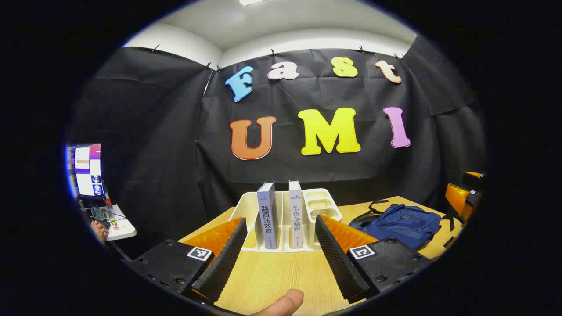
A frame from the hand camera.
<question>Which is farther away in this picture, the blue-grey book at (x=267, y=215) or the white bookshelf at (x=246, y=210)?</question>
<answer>The white bookshelf</answer>
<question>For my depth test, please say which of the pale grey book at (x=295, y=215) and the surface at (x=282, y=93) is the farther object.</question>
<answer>The surface at (x=282, y=93)</answer>
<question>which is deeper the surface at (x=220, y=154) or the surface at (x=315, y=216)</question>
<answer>The surface at (x=220, y=154)</answer>
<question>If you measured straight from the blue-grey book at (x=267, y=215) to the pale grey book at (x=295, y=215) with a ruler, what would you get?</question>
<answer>0.079 m</answer>
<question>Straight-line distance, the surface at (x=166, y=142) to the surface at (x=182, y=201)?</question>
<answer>0.425 m</answer>
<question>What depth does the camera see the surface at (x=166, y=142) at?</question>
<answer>0.615 m</answer>
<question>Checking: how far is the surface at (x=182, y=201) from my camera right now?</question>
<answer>0.680 m</answer>
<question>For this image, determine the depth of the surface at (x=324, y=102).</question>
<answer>0.729 m</answer>
